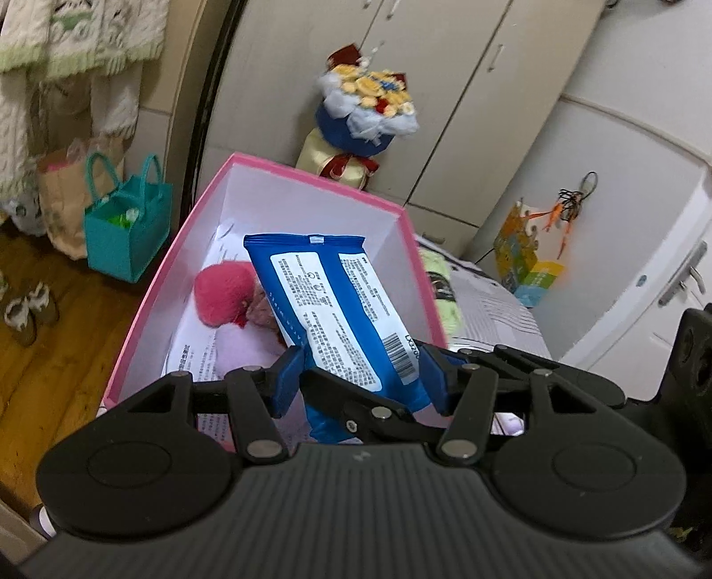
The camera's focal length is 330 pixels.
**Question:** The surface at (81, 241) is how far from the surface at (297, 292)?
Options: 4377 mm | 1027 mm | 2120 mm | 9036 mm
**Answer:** 1027 mm

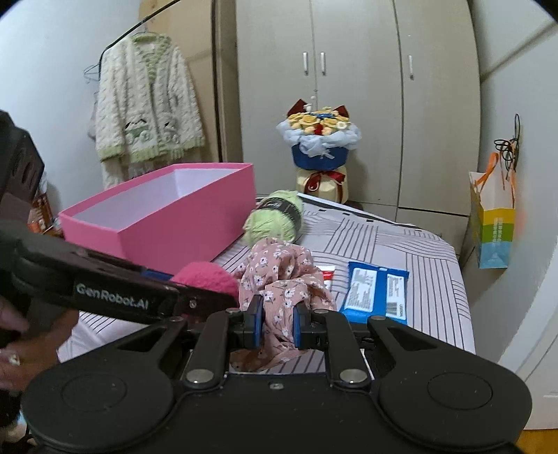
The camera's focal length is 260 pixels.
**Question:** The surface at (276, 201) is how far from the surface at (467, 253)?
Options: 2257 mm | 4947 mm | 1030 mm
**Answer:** 1030 mm

